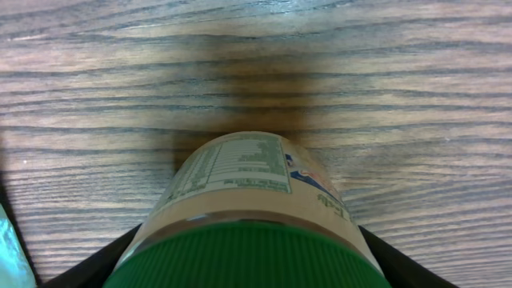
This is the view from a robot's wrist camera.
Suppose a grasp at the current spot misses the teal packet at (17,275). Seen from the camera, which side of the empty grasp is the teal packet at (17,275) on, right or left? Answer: left
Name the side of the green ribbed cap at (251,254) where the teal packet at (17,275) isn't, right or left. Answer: right
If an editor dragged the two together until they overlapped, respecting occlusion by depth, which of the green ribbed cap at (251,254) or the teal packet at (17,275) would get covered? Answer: the teal packet
